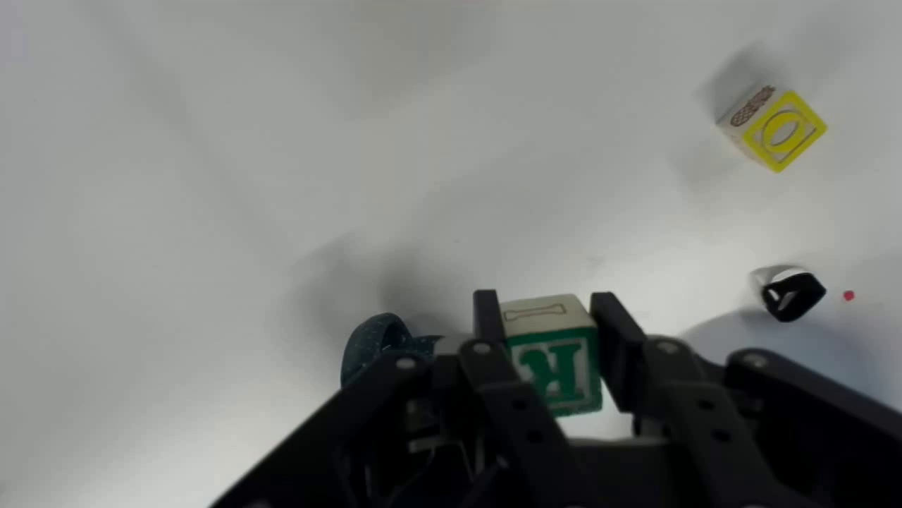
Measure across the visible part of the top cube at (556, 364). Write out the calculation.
Physical size: about 4.0 cm
Edge pixels: (545, 297), (565, 416)
Apparent size = sqrt((565 - 545)^2 + (416 - 297)^2) = 121 px
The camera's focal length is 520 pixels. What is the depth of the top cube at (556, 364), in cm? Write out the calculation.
Depth = focal length * physical size / apparent size = 520 * 4.0 / 121 = 17.2 cm
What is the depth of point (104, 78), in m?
0.285
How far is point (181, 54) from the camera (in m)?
0.277
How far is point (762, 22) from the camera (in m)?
0.258
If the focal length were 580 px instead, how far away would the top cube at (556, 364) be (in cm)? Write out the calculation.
Depth = focal length * physical size / apparent size = 580 * 4.0 / 121 = 19.2 cm
